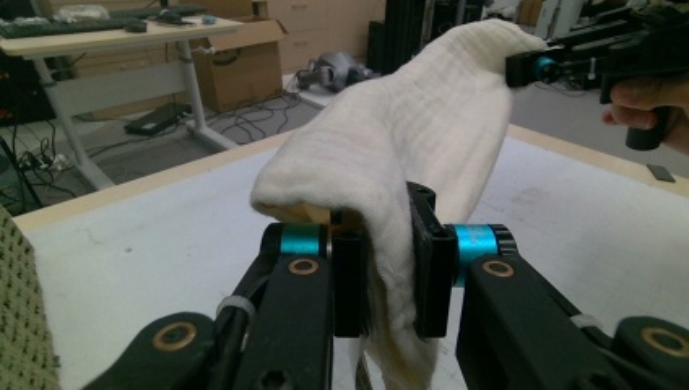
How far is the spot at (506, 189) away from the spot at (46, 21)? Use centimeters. 166.8 centimeters
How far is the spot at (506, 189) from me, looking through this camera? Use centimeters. Looks like 41.9 centimeters.
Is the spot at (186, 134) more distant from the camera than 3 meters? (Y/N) N
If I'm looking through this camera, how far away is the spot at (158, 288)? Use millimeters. The spot at (158, 288) sits about 288 millimeters away.
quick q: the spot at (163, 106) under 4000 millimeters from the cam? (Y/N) Y
